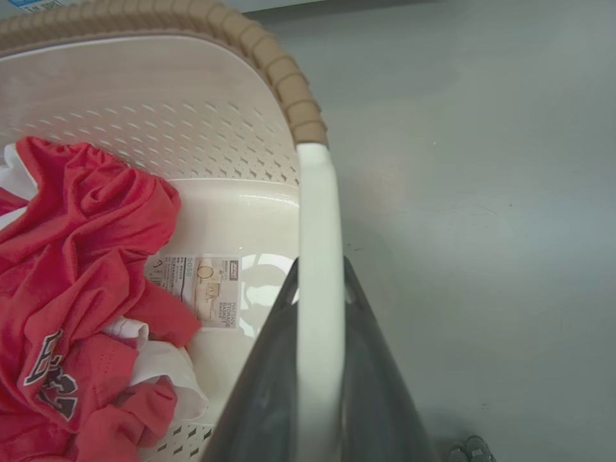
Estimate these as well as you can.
Could you estimate how far the spot at column 419, row 58 is from the camera?
Answer: The spot at column 419, row 58 sits about 28.6 centimetres away.
If you stretched a string from the spot at column 419, row 58 straight to the spot at column 436, row 61, how long would it be?
Answer: Around 1.6 centimetres, point to point.
distance from camera to the spot at column 422, row 55?
Answer: The depth is 28.6 centimetres.
